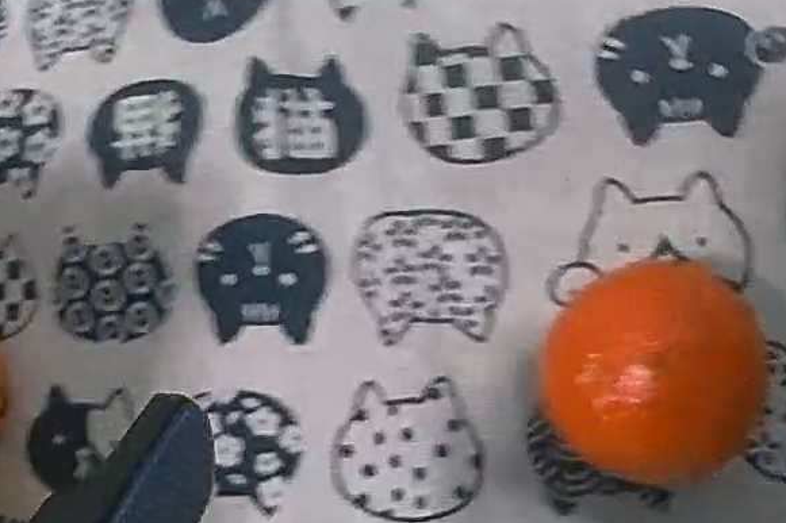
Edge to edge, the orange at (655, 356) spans 46 millimetres.
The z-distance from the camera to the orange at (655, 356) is 156 millimetres.
